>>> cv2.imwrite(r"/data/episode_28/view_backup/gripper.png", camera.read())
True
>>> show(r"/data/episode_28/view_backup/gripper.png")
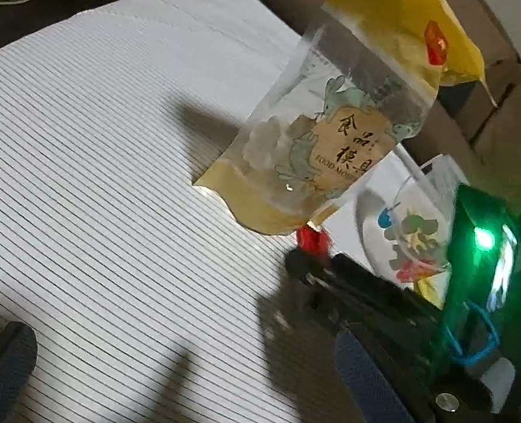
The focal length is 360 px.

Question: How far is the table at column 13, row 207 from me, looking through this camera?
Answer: 14.8 cm

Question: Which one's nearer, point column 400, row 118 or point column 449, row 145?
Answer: point column 400, row 118

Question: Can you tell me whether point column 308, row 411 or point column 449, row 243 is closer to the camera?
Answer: point column 449, row 243

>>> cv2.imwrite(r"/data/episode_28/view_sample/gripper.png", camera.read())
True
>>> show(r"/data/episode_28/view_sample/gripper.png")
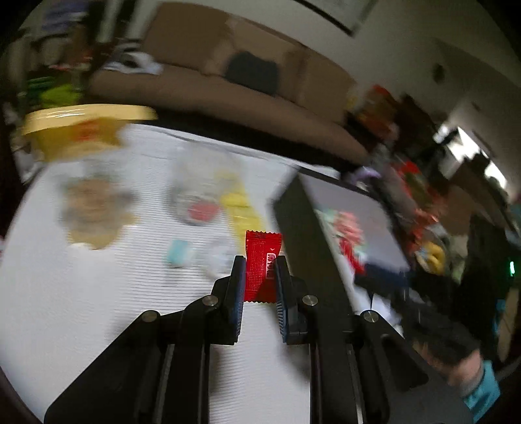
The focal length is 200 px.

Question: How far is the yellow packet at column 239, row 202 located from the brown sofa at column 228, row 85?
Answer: 93.6 cm

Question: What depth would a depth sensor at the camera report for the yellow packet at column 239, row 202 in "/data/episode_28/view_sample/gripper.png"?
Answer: 41.0 cm

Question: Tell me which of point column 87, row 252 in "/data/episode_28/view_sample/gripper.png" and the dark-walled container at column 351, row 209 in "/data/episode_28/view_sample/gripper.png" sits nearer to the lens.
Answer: point column 87, row 252 in "/data/episode_28/view_sample/gripper.png"

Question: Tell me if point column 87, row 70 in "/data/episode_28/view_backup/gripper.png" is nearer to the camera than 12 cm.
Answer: no

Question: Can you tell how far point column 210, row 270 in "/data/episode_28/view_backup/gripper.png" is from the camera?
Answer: 21.2 cm

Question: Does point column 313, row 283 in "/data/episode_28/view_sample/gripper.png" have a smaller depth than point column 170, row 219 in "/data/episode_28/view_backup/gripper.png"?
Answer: no

